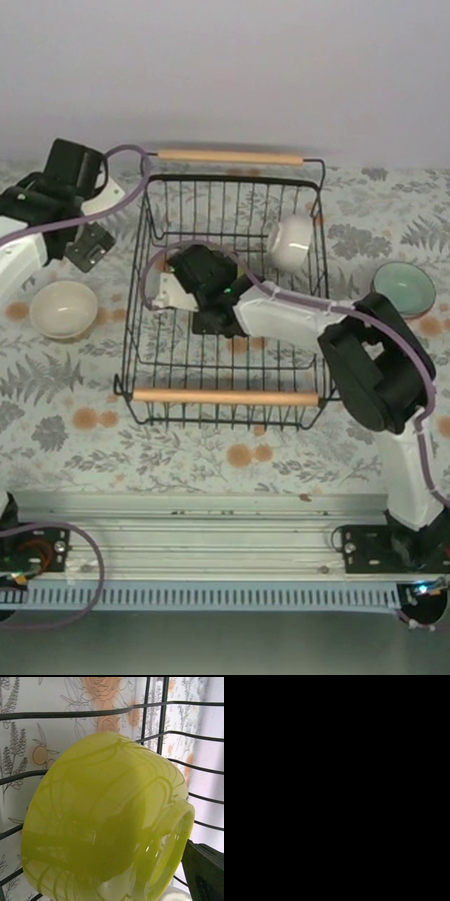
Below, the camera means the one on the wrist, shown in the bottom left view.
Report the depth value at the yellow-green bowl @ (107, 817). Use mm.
approximately 81 mm

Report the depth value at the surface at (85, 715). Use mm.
approximately 140 mm

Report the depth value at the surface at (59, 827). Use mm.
approximately 82 mm

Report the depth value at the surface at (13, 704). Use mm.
approximately 97 mm

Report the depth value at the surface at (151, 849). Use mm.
approximately 85 mm

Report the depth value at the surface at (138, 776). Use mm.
approximately 91 mm

